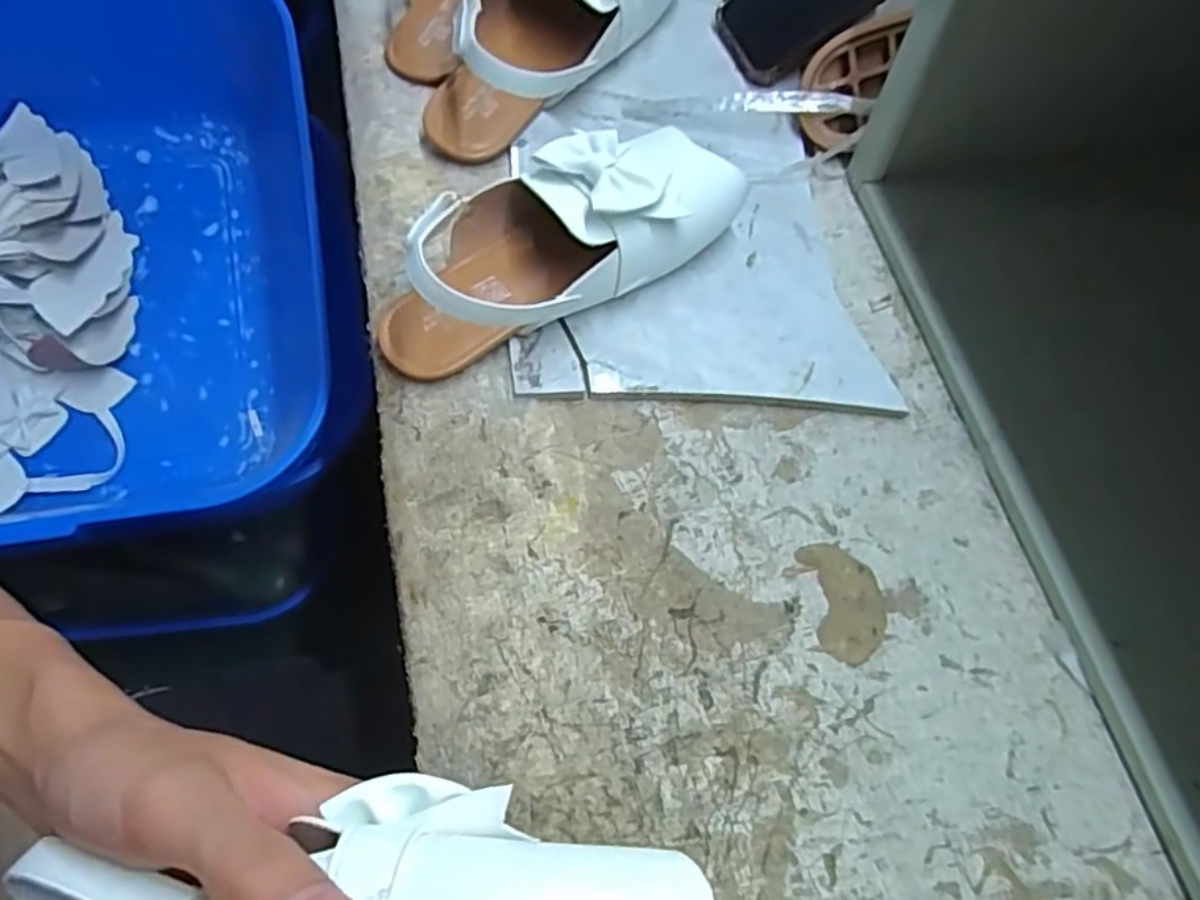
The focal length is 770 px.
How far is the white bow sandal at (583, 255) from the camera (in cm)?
41.2
